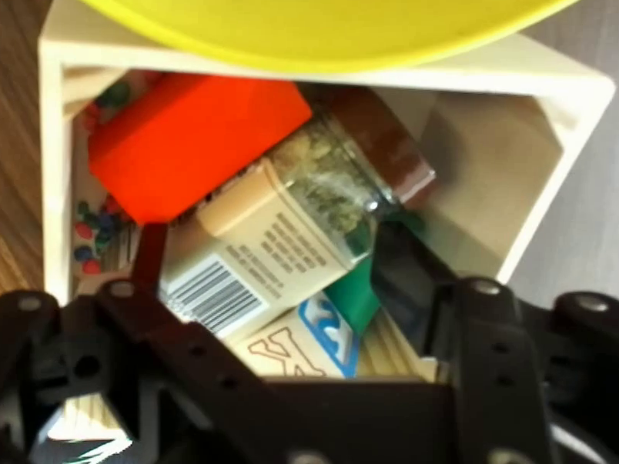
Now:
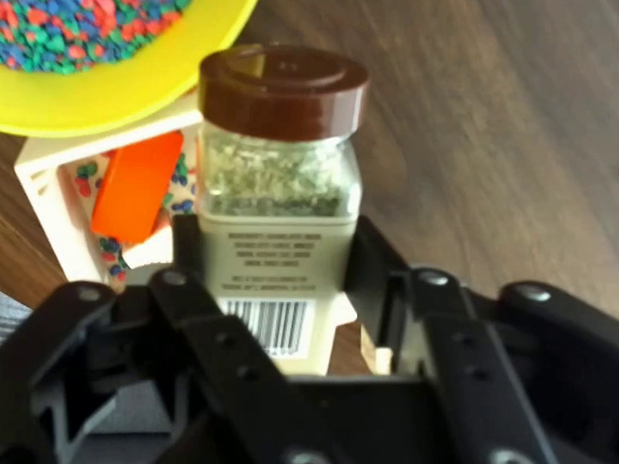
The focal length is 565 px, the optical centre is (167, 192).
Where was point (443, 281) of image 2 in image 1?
on the gripper
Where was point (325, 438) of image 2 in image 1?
on the gripper
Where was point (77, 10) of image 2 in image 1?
out of view
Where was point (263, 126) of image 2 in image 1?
moved
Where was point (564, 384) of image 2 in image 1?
on the gripper
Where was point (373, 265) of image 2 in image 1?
on the gripper
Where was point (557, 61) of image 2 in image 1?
out of view
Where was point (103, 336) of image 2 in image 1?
on the gripper
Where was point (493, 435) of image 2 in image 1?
on the gripper
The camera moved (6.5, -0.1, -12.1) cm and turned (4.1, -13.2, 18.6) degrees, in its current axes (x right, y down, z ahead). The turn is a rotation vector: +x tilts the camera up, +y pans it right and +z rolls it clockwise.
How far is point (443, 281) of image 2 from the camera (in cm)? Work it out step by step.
In image 1: it moves with the camera, so can't triangulate
Depth ≈ 12.5 cm
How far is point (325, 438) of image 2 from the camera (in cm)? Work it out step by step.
In image 1: it moves with the camera, so can't triangulate
Depth ≈ 7.3 cm
